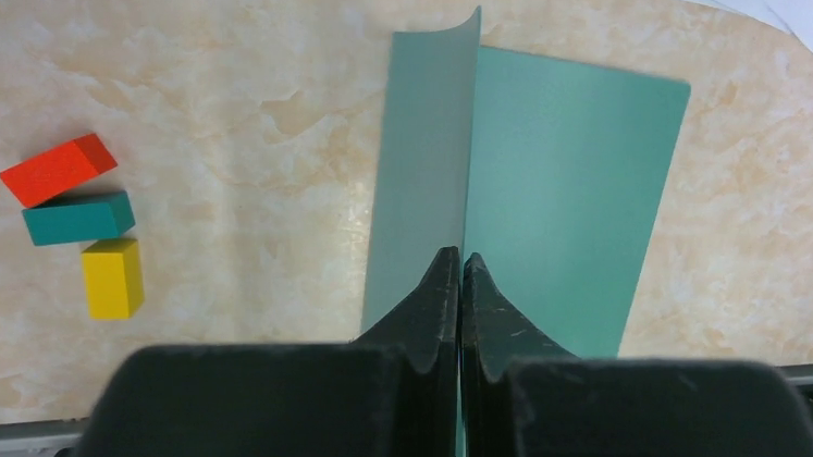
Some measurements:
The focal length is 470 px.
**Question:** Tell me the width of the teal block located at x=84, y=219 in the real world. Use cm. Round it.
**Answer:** 3 cm

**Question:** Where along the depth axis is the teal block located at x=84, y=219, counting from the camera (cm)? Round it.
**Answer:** 30 cm

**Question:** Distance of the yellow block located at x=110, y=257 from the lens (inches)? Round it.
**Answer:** 12 in

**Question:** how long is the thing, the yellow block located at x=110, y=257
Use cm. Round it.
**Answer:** 6 cm

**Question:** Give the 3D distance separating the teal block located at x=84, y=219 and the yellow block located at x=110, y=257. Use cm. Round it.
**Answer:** 3 cm

